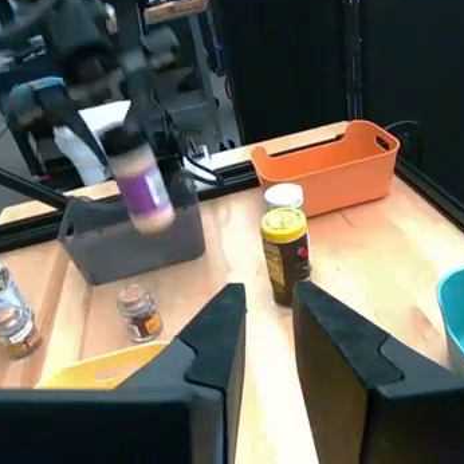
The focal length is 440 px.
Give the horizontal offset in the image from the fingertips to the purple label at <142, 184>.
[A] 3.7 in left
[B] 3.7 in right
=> [A]
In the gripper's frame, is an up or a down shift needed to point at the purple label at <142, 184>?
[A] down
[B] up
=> [A]
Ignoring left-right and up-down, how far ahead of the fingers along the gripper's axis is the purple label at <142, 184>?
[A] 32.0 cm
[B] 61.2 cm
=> [A]
